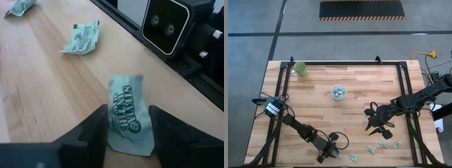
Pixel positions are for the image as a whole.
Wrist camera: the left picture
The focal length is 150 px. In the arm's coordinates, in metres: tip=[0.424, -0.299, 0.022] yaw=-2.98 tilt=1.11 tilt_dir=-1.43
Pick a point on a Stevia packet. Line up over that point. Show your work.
Stevia packet: at (126, 114)
Going straight down, the gripper lands at: (129, 111)
Gap right in the image ≈ -0.003 m
Gap up in the image ≈ -0.009 m
Image right, in the arm's axes = (cos(yaw), sin(yaw)) = (cos(-2.98), sin(-2.98)) = (-0.987, -0.161)
Image up, in the arm's axes = (-sin(yaw), cos(yaw)) = (0.161, -0.987)
Move = gap right × image right + gap up × image up = -0.003 × (-0.987, -0.161) + (-0.009) × (0.161, -0.987) = (0.002, 0.009) m
Target = tip + move = (0.424, -0.299) + (0.002, 0.009) = (0.426, -0.290) m
Length of the move = √(0.002² + 0.009²) = 0.009 m
Already lined up (within 0.02 m)? 0.009 < 0.02, so yes
